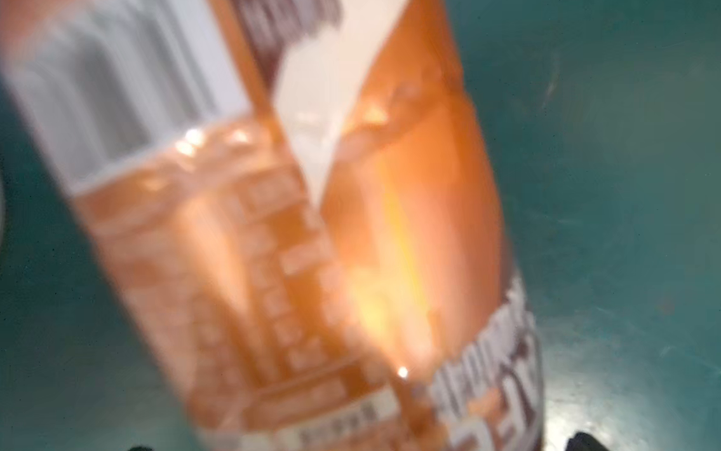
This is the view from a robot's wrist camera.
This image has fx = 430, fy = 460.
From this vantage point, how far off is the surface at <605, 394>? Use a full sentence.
In this image, the depth of the surface at <605, 394> is roughly 11.2 cm.
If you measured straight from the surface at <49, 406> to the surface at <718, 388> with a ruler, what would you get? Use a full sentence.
The Euclidean distance from the surface at <49, 406> to the surface at <718, 388> measures 17.3 cm.
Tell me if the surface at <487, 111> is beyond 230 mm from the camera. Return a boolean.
False
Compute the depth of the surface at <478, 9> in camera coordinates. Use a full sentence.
From the viewpoint of this photo, the surface at <478, 9> is 9.8 cm away.
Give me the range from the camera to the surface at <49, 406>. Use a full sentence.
From the lens, the surface at <49, 406> is about 11.2 cm away.
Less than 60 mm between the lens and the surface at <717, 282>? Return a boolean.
False
